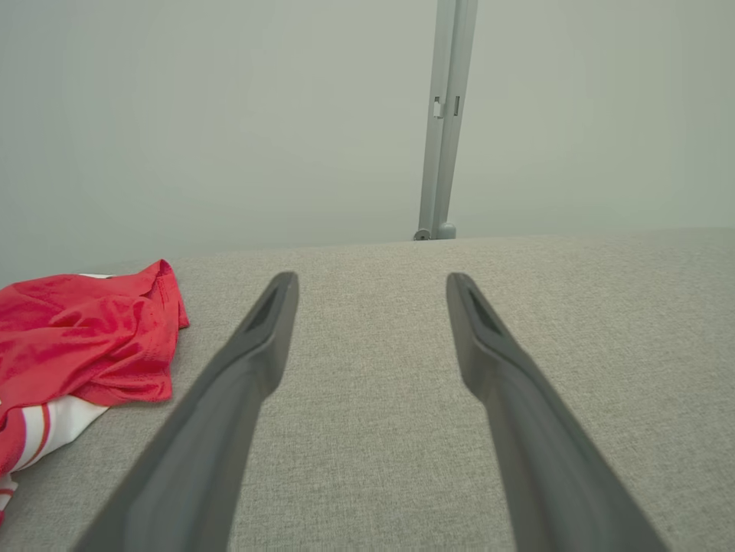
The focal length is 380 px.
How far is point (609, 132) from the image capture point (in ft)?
2.433

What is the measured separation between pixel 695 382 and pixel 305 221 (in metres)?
0.628

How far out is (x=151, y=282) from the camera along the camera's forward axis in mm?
373

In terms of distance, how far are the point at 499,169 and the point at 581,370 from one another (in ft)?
1.849

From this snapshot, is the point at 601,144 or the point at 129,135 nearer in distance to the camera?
the point at 129,135

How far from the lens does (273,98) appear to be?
62.0 cm

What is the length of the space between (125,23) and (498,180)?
71.0cm

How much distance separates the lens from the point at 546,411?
0.067 m

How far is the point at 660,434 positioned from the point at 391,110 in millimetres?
592

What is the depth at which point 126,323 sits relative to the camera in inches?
11.59

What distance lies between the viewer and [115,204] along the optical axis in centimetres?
67.8

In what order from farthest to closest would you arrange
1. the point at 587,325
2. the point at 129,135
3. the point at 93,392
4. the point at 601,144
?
the point at 601,144 > the point at 129,135 > the point at 587,325 > the point at 93,392

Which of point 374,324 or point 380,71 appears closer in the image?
point 374,324

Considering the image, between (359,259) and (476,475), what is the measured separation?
0.263 m

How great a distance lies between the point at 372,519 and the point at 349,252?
298 millimetres

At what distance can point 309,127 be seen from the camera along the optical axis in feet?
2.145

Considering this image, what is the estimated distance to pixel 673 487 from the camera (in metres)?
0.222

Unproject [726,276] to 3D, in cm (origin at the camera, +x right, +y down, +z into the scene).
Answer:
(41.3, 0.1, 42.1)

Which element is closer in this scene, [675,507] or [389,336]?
[675,507]

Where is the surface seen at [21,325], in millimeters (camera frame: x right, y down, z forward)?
(-294, 42, 303)

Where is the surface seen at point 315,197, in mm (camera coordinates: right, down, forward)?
(-101, -155, 725)

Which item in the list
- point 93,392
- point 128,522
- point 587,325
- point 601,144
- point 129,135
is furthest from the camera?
point 601,144

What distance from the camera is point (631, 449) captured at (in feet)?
0.788
